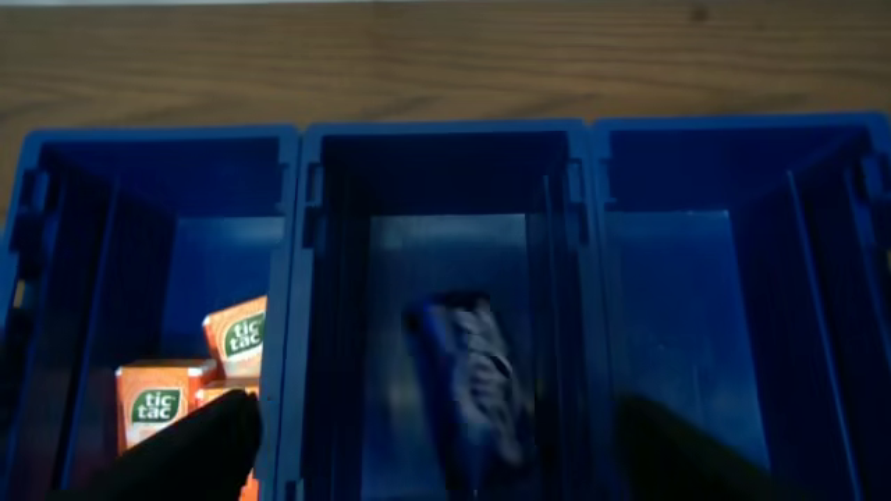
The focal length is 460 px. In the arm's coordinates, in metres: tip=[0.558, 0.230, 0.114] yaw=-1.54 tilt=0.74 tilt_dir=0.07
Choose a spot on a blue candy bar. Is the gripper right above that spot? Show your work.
Blue candy bar: pixel (472, 376)
Spot straight below the gripper: (452, 384)
Gap right in the picture: about 0.007 m
Gap up in the picture: about 0.004 m
Picture right, in the arm's axes = (cos(yaw), sin(yaw)) = (cos(-1.54), sin(-1.54)) = (0.031, -1.000)
Picture up, in the arm's axes = (-sin(yaw), cos(yaw)) = (1.000, 0.031)
Move = gap right * picture right + gap up * picture up = 0.007 * (0.031, -1.000) + 0.004 * (1.000, 0.031) = (0.004, -0.007) m
Goal = tip + move = (0.558, 0.230) + (0.004, -0.007) = (0.562, 0.223) m
Distance to move = sqrt(0.004^2 + (-0.007)^2) = 0.008 m
Lined up (within 0.02 m)? 0.008 < 0.02, so yes
